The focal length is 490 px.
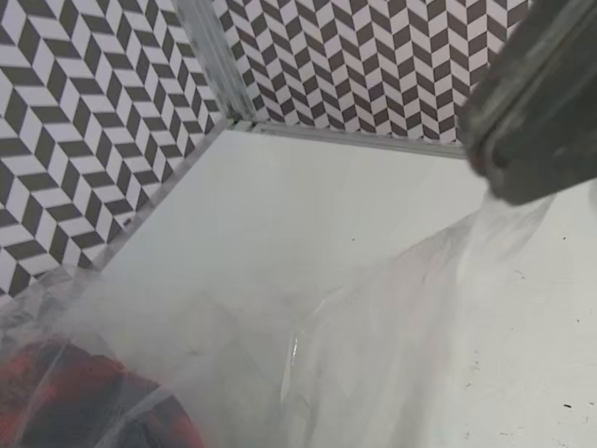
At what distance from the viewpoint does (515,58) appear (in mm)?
70

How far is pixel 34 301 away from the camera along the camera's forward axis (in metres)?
0.588

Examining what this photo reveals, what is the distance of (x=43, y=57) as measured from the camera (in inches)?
22.67

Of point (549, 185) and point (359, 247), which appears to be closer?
point (549, 185)

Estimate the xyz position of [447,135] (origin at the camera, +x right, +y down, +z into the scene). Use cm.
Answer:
(21.0, -11.6, 66.7)

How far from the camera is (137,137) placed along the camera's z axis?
0.679 meters

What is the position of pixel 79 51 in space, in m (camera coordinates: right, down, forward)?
(-0.212, -0.169, 0.602)

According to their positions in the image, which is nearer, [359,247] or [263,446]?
[263,446]

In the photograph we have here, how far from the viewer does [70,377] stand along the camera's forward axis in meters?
0.508

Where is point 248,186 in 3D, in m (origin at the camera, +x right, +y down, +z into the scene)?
(-0.053, -0.044, 0.666)

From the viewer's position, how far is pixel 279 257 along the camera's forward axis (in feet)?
1.882

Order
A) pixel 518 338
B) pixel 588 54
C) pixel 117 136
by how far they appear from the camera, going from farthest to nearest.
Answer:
pixel 117 136, pixel 518 338, pixel 588 54

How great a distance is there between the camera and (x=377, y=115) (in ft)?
2.293

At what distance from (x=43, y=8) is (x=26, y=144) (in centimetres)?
12.4

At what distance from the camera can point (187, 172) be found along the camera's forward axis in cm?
71.2

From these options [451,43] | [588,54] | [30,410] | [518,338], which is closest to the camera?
[588,54]

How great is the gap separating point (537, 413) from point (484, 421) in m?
0.044

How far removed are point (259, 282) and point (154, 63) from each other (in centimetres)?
29.9

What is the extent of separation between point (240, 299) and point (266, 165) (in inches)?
7.71

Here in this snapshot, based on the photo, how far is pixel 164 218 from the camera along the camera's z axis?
662mm

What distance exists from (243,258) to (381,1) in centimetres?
32.2

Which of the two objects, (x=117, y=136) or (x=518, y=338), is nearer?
(x=518, y=338)

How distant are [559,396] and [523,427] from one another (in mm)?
40
